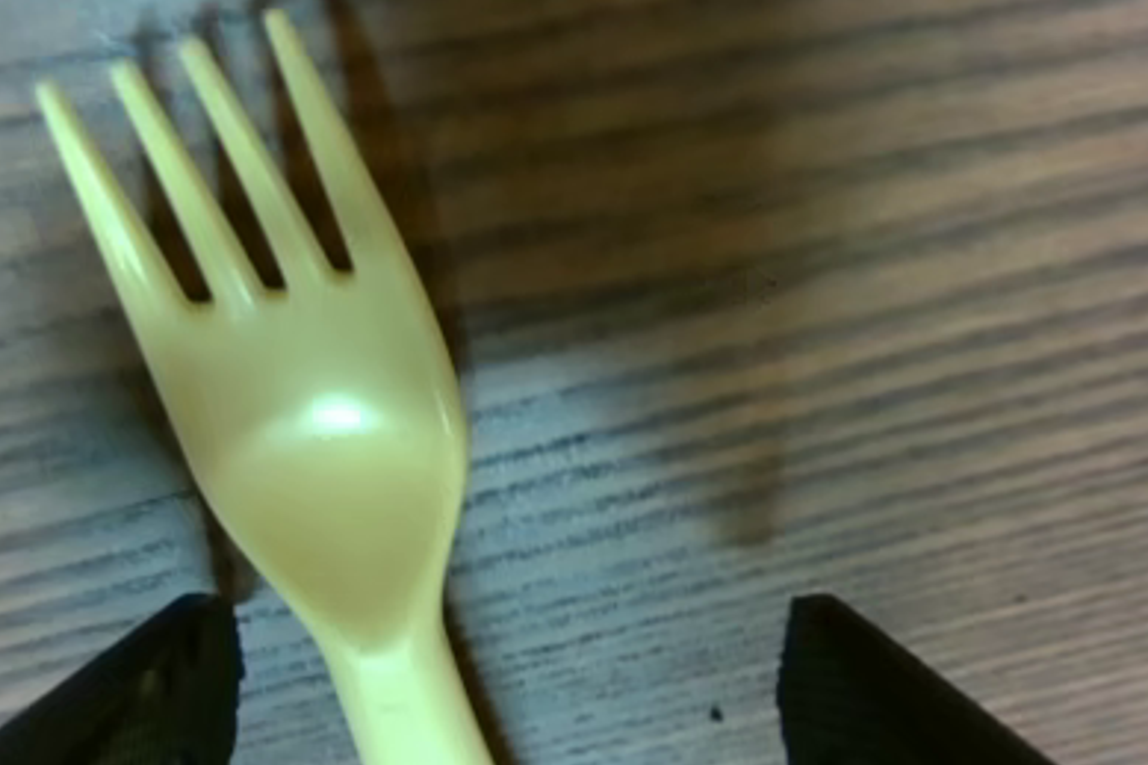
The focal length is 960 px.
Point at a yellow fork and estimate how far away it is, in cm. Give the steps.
Pixel: (302, 367)
Edge pixels: (206, 489), (456, 384)
Apparent size = sqrt((456 - 206)**2 + (489 - 384)**2) = 271 px
Physical size ~ 2.4 cm
Depth = focal length * physical size / apparent size = 960 * 2.4 / 271 = 8.5 cm
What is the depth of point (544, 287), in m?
0.087
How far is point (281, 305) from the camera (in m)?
0.080
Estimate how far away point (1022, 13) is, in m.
0.080
